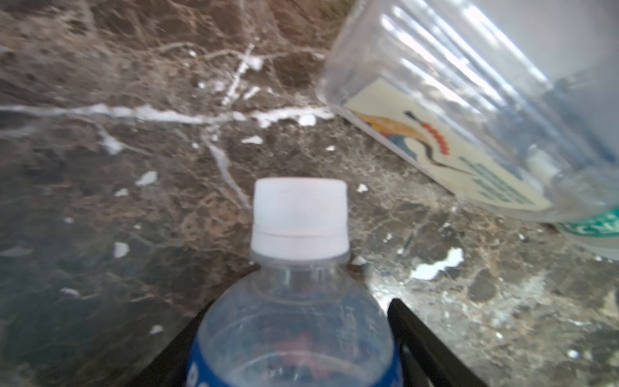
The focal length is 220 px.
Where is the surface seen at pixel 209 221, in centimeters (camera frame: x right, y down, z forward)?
(-4.3, 1.5, 10.0)

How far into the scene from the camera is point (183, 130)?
9.9 centimetres

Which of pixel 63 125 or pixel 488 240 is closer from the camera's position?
pixel 63 125

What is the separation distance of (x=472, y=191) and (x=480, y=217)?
0.129 feet

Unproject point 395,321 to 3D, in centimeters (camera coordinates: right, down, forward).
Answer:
(3.8, 5.1, 8.8)

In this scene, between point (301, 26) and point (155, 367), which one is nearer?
point (155, 367)

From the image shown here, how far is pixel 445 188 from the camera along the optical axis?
0.375ft

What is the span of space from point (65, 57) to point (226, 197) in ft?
0.290

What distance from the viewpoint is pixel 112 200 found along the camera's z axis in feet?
0.312

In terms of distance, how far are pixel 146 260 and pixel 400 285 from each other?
121mm

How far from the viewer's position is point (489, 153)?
63 mm

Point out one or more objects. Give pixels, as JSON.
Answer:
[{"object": "white-capped bottle", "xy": [294, 338]}]

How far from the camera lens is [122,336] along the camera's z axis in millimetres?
95

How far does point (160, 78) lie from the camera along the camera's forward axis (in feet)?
0.323

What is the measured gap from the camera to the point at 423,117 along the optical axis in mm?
64

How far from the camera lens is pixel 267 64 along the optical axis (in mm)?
104

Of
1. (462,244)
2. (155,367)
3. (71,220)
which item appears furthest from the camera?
(462,244)

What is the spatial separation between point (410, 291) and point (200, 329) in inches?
3.83
